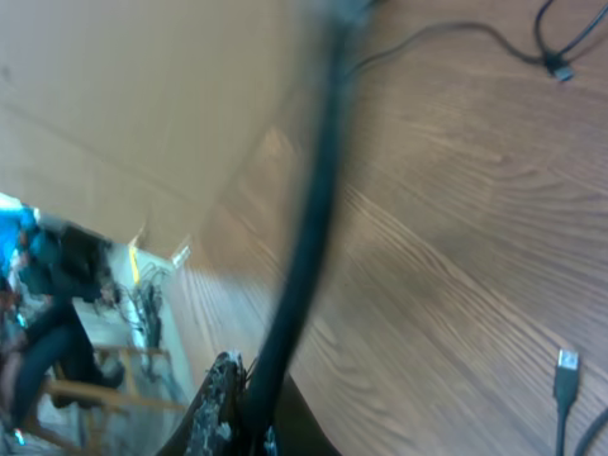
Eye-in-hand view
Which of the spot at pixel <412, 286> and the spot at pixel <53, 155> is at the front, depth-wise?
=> The spot at pixel <412, 286> is the nearer one.
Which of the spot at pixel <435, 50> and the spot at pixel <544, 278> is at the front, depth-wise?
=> The spot at pixel <544, 278> is the nearer one.
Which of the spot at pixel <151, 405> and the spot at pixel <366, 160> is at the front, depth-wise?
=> The spot at pixel <366, 160> is the nearer one.
